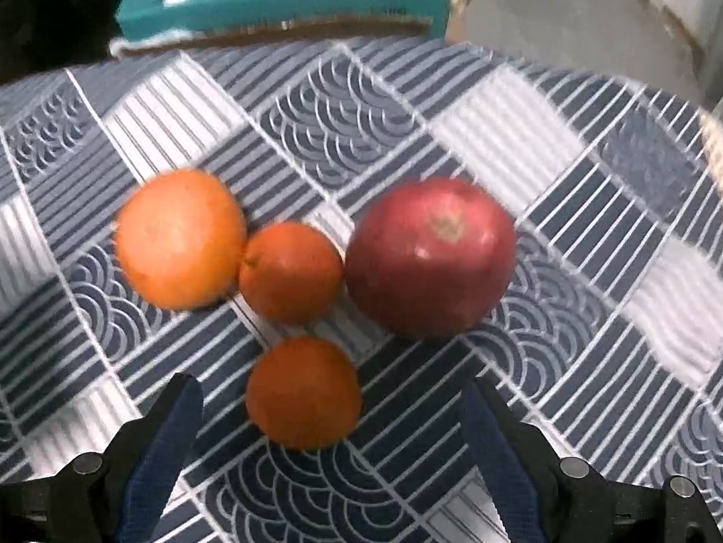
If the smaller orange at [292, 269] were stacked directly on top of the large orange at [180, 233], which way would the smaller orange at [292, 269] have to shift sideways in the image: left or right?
left
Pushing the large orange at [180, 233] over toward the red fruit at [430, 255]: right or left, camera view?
right
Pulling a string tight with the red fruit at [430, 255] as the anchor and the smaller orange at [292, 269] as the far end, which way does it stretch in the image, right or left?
left
